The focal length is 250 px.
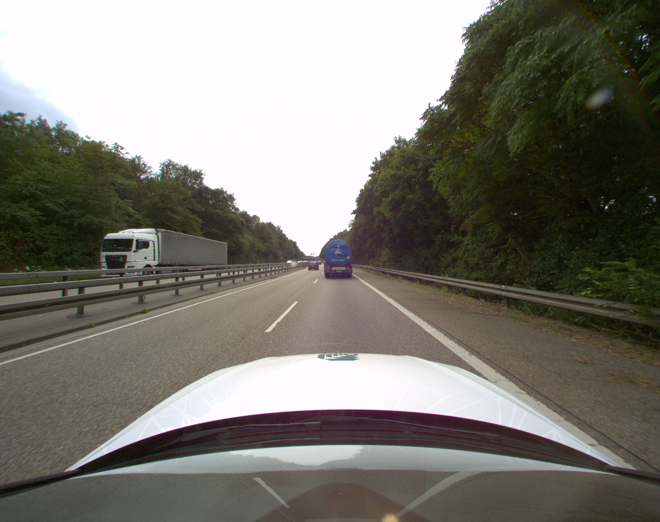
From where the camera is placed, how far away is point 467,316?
6.66 meters

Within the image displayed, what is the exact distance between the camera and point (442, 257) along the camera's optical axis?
18955mm

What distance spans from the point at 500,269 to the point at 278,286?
11.8 m

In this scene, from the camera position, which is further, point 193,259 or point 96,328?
point 193,259

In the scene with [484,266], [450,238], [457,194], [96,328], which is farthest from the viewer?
[450,238]

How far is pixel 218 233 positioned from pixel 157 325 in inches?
1847

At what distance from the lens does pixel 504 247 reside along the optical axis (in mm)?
12265

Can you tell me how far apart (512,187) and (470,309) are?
219 inches

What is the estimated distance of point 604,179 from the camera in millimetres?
6621

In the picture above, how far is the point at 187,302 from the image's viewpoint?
9621mm

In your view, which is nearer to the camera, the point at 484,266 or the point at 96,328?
the point at 96,328

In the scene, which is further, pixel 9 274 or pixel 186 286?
pixel 186 286

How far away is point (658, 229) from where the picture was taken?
562 centimetres

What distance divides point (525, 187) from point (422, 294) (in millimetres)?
5657

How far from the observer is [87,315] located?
6689 mm

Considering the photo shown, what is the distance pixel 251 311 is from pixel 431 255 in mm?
16261

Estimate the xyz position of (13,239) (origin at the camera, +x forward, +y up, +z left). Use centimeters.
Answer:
(1823, 142, 2374)

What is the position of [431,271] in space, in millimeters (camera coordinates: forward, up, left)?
(20805, -998, -8128)

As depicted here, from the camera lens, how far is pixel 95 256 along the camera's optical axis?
81.3 ft

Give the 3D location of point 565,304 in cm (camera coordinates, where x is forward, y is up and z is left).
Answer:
(553, -99, -517)

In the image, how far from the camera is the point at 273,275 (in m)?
26.3

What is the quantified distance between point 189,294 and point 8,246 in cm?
1879

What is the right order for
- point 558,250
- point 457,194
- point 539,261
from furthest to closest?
point 457,194 → point 539,261 → point 558,250
